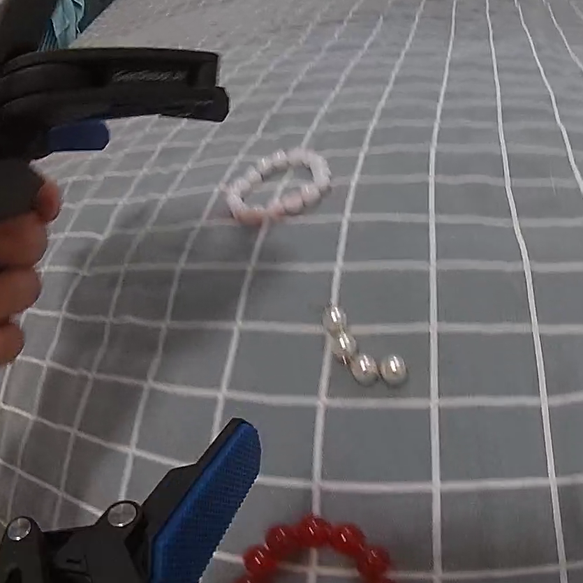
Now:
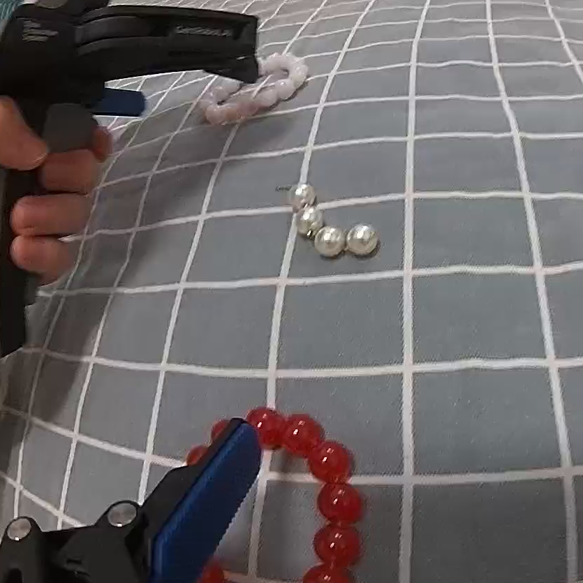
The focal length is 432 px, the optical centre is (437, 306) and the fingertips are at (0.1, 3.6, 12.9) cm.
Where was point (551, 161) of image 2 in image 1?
[557, 293]
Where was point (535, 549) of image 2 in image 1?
out of view
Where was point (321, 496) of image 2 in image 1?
out of view
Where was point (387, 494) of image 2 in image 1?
out of view
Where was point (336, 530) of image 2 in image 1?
out of view
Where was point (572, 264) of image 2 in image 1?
[572, 395]
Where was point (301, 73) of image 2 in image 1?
[325, 178]
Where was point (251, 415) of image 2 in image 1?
[301, 522]
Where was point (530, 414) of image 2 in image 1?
[535, 522]
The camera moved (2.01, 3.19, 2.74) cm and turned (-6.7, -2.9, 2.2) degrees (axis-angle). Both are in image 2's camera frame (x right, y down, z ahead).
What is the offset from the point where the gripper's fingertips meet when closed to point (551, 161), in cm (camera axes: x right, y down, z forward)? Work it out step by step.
In image 1: (557, 293)
Lens distortion: too large to triangulate
Depth by eye ~ 18.2 cm
Right of the camera ~ 5.1 cm
Down from the camera ~ -6.5 cm
From the fingertips = (right, down, depth) - fingertips = (5.1, -6.5, 18.2) - (0.1, 3.6, 12.9) = (5.0, -10.1, 5.3) cm
Between the fingers? no
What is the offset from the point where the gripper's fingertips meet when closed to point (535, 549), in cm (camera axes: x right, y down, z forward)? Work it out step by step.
In image 1: out of view, so can't triangulate
Depth by eye ~ 11.0 cm
Right of the camera ~ 2.9 cm
Down from the camera ~ 7.2 cm
From the fingertips = (right, down, depth) - fingertips = (2.9, 7.2, 11.0) - (0.1, 3.6, 12.9) = (2.8, 3.6, -1.9) cm
Between the fingers? no
